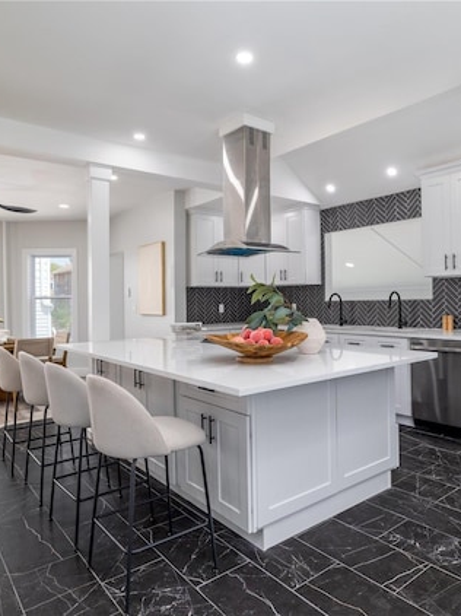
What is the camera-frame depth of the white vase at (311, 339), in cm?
295.1
